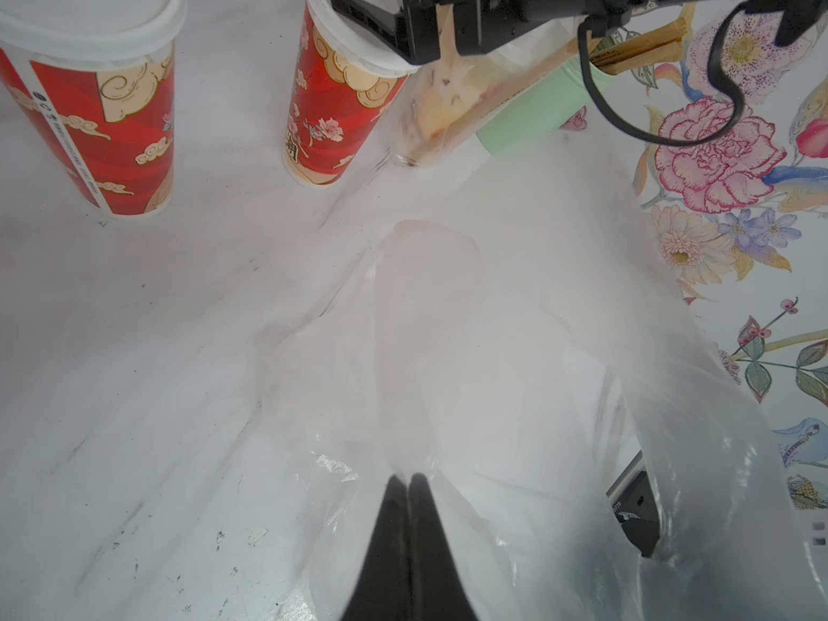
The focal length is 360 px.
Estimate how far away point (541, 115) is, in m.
0.437
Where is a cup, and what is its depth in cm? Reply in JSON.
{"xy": [352, 74], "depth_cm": 22.4}
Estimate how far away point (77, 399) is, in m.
0.232
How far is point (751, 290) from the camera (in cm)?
50.9
